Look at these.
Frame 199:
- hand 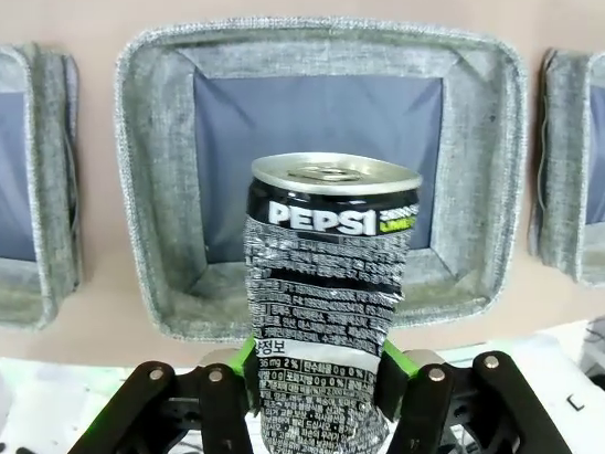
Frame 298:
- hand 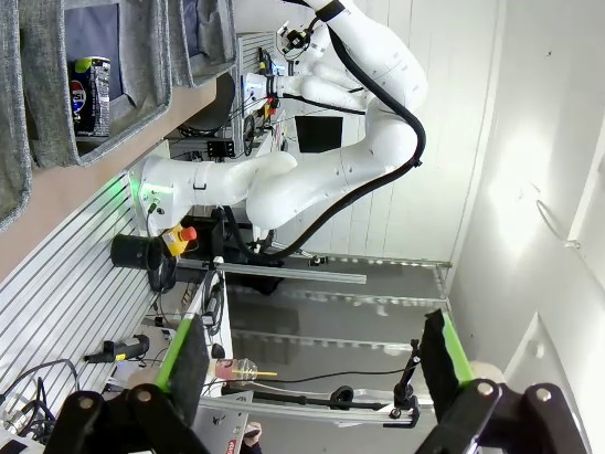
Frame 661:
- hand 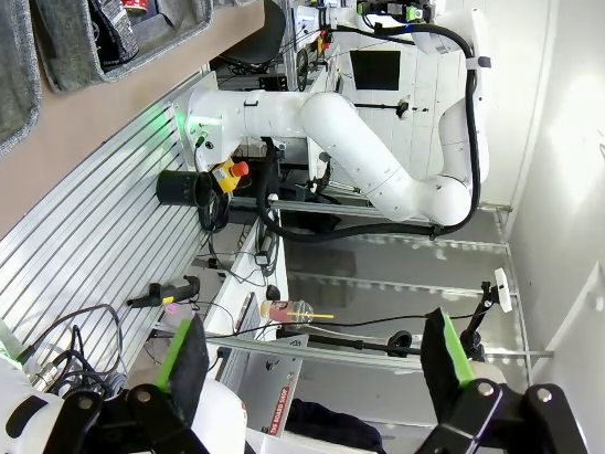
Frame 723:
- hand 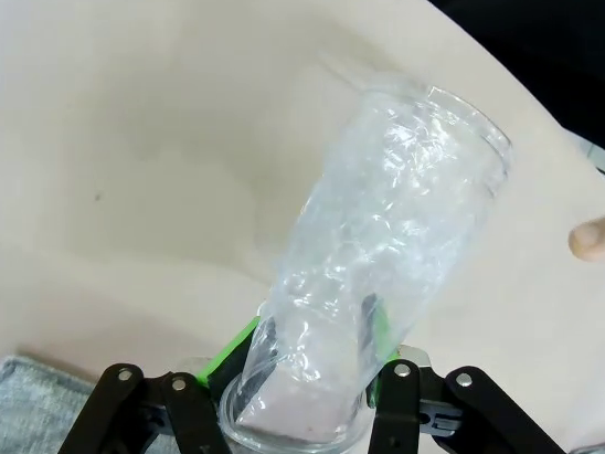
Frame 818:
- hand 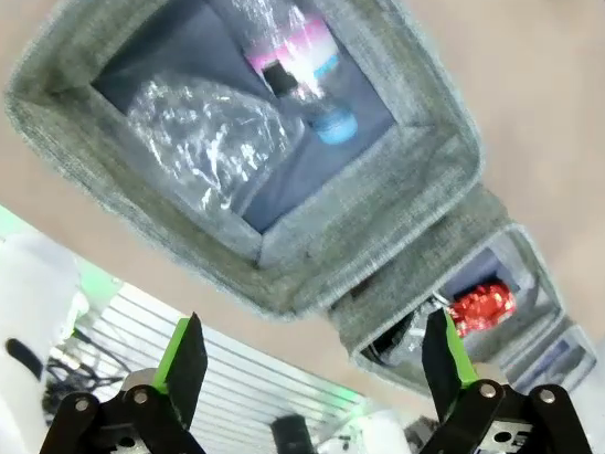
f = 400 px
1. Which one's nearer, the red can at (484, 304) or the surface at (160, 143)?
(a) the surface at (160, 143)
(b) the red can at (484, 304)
a
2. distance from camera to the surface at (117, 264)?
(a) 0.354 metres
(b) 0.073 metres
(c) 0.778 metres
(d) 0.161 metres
a
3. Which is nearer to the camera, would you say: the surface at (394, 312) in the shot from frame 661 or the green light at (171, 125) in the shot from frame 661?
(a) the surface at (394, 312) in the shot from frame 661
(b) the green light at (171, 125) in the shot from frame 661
b
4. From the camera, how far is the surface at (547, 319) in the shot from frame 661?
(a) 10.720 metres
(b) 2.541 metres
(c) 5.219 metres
b
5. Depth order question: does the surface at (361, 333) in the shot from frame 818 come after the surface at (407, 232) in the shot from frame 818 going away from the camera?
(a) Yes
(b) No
a
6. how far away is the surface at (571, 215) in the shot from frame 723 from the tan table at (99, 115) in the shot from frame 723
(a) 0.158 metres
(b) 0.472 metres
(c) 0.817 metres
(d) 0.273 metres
d
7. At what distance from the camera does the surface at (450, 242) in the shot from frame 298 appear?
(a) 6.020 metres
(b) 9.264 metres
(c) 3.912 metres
c
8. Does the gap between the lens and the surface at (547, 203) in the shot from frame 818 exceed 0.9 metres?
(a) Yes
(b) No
b
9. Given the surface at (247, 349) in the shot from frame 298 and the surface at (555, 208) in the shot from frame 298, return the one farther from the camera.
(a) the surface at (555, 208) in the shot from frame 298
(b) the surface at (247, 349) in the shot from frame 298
b
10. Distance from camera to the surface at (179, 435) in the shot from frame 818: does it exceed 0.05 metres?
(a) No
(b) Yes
b
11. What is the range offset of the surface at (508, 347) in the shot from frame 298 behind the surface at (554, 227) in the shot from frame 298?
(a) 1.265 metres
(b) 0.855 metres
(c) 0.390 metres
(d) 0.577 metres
c
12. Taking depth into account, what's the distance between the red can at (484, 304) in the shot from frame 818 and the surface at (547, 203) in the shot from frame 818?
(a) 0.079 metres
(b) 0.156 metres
b
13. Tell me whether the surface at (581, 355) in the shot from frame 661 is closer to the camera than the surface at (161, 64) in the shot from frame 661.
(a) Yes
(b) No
b
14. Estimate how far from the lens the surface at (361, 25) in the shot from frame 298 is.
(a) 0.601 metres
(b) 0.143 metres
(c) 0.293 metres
a
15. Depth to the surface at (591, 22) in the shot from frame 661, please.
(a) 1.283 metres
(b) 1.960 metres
b
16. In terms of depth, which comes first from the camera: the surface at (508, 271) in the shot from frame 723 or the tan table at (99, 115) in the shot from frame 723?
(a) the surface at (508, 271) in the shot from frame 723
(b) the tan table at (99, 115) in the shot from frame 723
b
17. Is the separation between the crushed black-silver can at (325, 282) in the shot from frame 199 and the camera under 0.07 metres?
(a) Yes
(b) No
b
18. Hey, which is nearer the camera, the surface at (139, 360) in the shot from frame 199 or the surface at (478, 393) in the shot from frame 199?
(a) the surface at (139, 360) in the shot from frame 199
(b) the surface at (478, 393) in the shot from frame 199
b
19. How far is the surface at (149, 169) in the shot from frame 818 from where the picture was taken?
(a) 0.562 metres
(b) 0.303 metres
b
